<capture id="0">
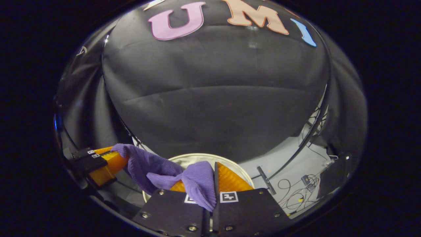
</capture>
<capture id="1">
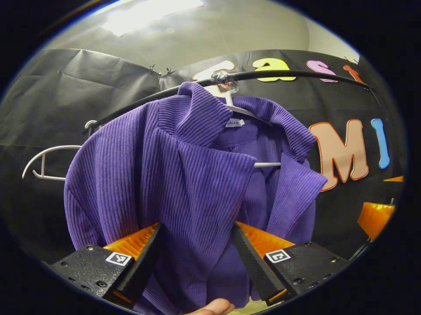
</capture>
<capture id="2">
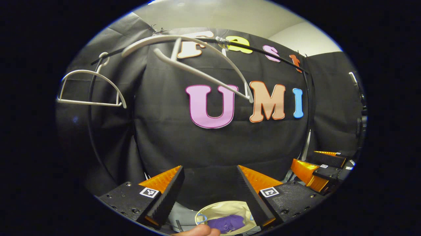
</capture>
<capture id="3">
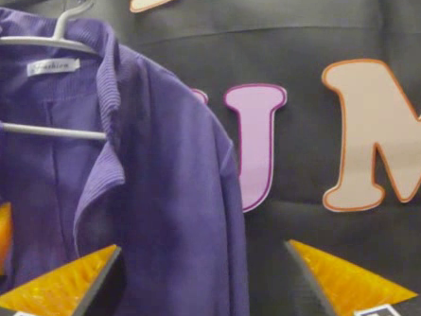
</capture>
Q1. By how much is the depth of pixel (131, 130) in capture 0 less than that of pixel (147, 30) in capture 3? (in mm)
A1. 131 mm

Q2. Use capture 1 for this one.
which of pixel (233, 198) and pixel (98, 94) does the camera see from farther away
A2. pixel (98, 94)

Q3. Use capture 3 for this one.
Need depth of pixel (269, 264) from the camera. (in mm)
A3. ~549 mm

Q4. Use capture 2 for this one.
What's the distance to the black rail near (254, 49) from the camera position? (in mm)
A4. ~237 mm

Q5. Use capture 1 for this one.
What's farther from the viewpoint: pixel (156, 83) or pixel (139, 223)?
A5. pixel (156, 83)

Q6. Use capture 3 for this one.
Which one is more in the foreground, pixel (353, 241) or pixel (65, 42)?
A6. pixel (65, 42)

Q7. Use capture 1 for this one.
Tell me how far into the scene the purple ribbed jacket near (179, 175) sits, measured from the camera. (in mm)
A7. ~117 mm

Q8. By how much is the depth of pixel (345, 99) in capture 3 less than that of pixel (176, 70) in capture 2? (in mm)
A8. 86 mm

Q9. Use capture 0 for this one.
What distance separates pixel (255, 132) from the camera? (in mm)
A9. ~560 mm

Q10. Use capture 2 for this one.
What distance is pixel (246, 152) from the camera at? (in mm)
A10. ~632 mm

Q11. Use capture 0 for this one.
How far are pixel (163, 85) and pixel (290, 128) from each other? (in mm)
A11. ~805 mm

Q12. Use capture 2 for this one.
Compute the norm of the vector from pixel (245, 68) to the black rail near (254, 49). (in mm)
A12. ~383 mm

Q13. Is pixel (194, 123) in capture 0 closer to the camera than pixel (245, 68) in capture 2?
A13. yep

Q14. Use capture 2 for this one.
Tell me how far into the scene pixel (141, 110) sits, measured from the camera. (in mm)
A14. ~524 mm

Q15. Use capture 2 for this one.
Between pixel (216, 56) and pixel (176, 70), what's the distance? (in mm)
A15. ~268 mm

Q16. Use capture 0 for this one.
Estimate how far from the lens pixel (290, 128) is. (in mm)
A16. ~565 mm

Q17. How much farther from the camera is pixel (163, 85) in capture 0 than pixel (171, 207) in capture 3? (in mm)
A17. 110 mm

